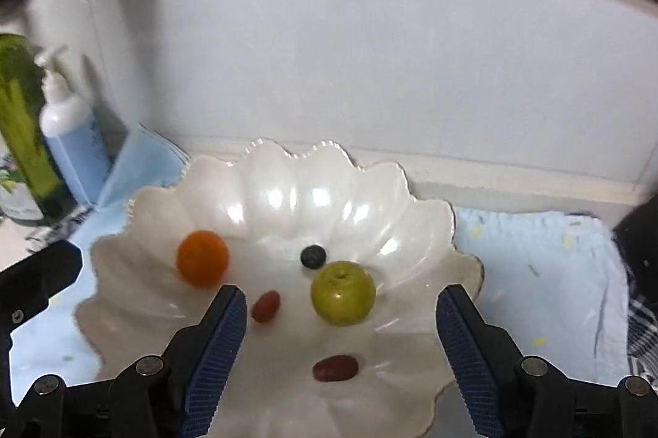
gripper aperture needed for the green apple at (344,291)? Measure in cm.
4.6 cm
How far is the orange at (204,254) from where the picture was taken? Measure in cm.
28.4 cm
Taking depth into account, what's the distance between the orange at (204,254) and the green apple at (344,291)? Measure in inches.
4.5 in
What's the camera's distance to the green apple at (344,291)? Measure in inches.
10.0 in
